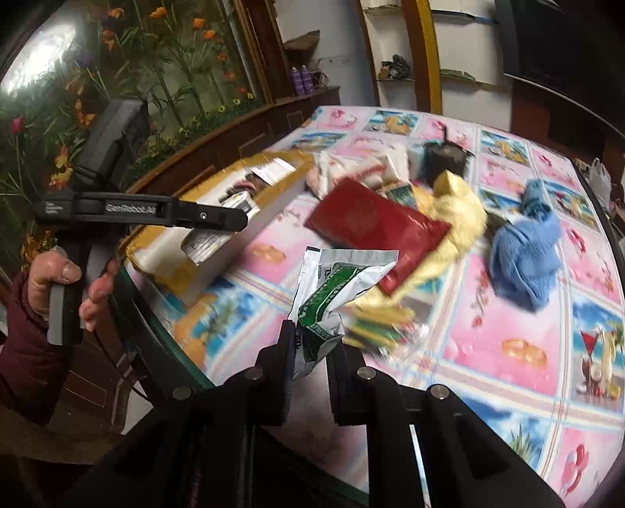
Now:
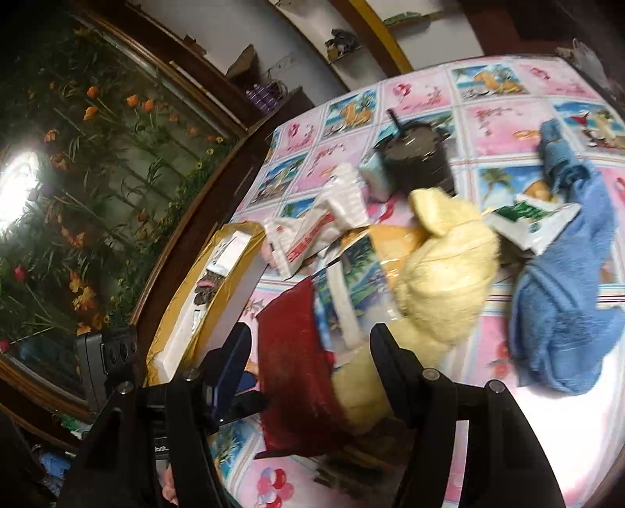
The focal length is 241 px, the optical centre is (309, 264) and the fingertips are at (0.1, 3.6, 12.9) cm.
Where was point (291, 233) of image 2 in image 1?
[341, 168]
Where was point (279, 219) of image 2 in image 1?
[335, 157]
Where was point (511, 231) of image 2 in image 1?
[497, 212]
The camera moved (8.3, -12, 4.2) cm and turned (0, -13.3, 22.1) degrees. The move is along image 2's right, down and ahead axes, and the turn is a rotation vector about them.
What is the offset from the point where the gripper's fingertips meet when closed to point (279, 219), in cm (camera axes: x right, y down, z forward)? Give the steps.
In image 1: (335, 157)
Lens distortion: too large to triangulate
Depth by eye: about 27.3 cm
Right of the camera: about -3.4 cm
Down from the camera: about -5.3 cm
Offset = (right, down, depth) - fingertips = (-3.4, -5.3, 27.3) - (0.1, 3.6, 12.9) = (-3.5, -8.9, 14.4) cm
Would the fingertips close on that exact spot? no
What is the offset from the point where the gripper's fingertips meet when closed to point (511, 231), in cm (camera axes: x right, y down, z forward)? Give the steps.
In image 1: (497, 212)
Lens distortion: too large to triangulate
Depth by eye: about 11.3 cm
Right of the camera: about 12.9 cm
Down from the camera: about -2.1 cm
Offset = (right, down, depth) - fingertips = (12.9, -2.1, 11.3) - (0.1, 3.6, 12.9) = (12.8, -5.7, -1.6) cm
Would the fingertips close on that exact spot? no
